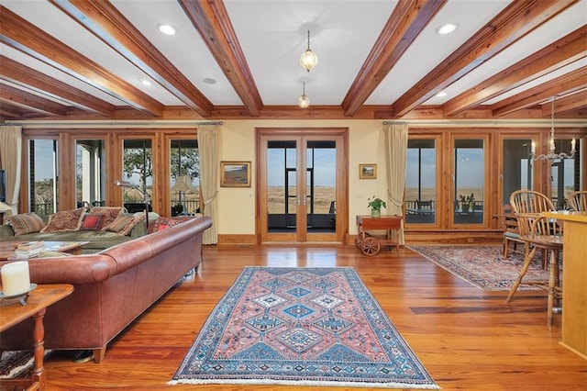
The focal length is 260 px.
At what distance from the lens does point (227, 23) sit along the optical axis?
2580 mm

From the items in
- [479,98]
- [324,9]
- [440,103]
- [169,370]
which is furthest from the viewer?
[440,103]

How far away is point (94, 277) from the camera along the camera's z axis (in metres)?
1.69

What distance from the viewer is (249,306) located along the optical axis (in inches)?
109

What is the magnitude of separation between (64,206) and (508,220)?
900 centimetres

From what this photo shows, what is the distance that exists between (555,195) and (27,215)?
411 inches

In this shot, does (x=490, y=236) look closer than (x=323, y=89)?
No

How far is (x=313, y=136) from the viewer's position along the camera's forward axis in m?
5.78

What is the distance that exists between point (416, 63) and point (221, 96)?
333cm

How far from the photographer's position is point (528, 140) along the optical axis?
5.78 m

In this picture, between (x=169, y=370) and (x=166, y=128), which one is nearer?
(x=169, y=370)

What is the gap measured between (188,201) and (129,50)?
3669mm

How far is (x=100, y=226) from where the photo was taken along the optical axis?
4.32 meters

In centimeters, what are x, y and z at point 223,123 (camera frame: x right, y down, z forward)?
(-154, -158, 566)

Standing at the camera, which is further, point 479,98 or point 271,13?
point 479,98

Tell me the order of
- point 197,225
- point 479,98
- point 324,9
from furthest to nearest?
point 479,98, point 197,225, point 324,9

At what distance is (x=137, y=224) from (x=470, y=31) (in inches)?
203

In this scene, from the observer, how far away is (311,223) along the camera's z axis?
19.8ft

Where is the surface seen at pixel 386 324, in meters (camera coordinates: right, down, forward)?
(0.87, 1.20, 2.41)

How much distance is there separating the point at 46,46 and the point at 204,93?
2160 millimetres

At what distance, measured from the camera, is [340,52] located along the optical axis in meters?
3.26

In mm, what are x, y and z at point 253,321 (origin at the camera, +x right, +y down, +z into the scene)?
(-379, 1197, 2445)

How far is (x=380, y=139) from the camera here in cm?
567
